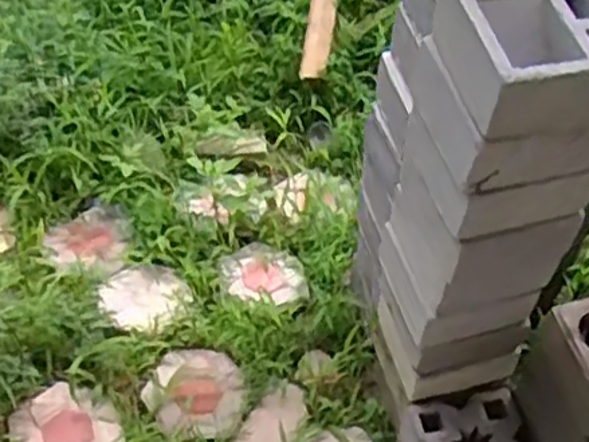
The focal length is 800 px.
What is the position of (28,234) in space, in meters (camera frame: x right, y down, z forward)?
(-0.568, 0.029, 1.772)

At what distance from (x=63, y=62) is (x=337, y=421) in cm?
101.4

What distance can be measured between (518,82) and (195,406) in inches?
37.85

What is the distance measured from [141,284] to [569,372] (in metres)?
0.919

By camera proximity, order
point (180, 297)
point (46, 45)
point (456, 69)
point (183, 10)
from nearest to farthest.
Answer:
point (456, 69)
point (180, 297)
point (46, 45)
point (183, 10)

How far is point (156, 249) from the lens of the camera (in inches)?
69.23

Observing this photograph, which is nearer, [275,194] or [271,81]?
[275,194]

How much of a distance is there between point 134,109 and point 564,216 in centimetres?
113.4

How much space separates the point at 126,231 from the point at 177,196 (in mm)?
135

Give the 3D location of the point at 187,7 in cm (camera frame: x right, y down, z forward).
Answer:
(-28.6, -57.1, 218.3)

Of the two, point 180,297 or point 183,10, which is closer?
point 180,297

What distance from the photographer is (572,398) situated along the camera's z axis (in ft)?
4.053

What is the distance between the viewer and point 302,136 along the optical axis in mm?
2087

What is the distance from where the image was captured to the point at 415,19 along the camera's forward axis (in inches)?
51.62

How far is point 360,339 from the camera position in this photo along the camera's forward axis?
162.4 cm

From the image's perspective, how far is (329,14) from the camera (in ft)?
6.572

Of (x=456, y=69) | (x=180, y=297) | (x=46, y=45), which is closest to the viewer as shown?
(x=456, y=69)

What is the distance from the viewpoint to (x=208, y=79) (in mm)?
2043

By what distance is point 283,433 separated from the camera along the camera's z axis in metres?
1.568

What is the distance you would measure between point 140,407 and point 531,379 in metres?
0.739

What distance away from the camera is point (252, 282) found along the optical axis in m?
1.772

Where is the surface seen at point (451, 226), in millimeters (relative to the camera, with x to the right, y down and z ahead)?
(213, 7, 1081)

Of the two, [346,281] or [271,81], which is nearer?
[346,281]
